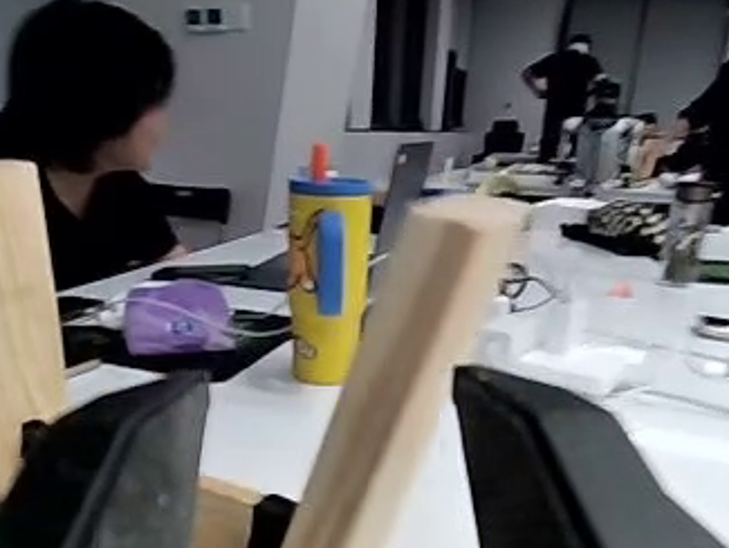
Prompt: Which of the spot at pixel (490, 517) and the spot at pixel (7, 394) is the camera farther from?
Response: The spot at pixel (7, 394) is further.

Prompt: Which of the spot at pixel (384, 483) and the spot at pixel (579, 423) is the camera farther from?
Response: The spot at pixel (384, 483) is further.

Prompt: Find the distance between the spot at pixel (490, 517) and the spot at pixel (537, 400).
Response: 0.6 inches

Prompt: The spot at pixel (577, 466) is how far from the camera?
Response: It's about 2.6 inches away.

